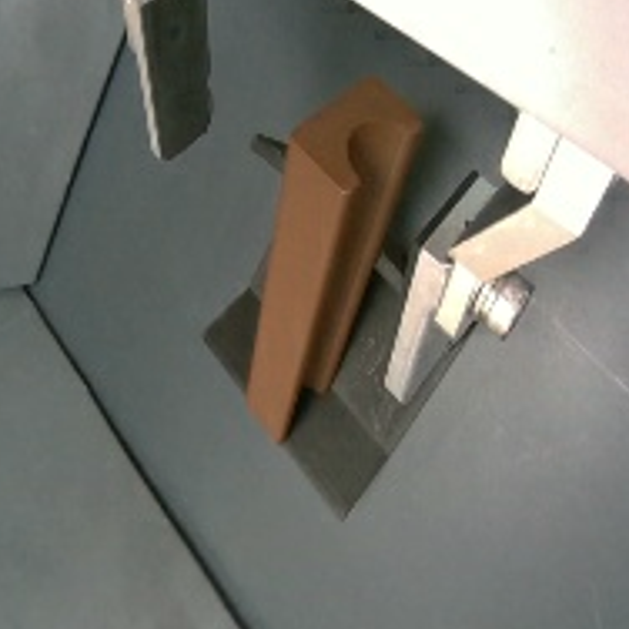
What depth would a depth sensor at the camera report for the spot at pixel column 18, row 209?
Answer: ~40.2 centimetres
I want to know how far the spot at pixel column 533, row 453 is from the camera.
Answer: ~28.4 centimetres
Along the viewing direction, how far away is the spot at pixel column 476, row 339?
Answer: ~29.3 centimetres
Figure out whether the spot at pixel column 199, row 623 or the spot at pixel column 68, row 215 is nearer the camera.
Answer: The spot at pixel column 199, row 623
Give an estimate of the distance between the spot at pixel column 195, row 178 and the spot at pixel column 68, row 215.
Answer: ~13.3 centimetres
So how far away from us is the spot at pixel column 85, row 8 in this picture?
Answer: ~35.9 centimetres
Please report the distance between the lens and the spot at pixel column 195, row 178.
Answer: ~36.1 centimetres
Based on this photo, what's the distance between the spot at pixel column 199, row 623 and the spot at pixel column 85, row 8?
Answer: ~33.8 centimetres
